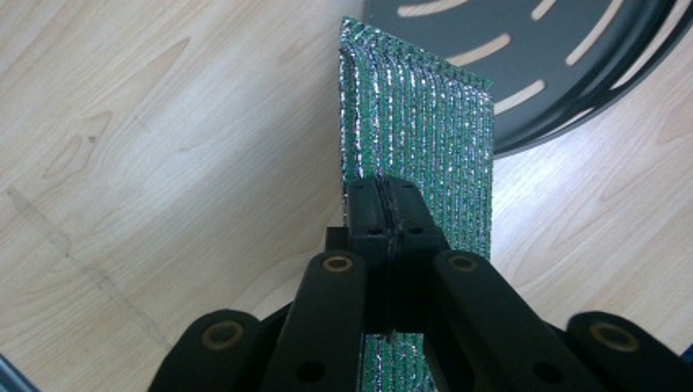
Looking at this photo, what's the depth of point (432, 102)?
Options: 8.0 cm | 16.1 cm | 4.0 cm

16.1 cm

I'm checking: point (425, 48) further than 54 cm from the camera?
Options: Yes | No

No

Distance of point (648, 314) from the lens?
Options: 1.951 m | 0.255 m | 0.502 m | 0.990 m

0.255 m

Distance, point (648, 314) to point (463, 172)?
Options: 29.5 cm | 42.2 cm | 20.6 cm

20.6 cm

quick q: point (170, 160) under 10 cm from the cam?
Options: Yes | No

No

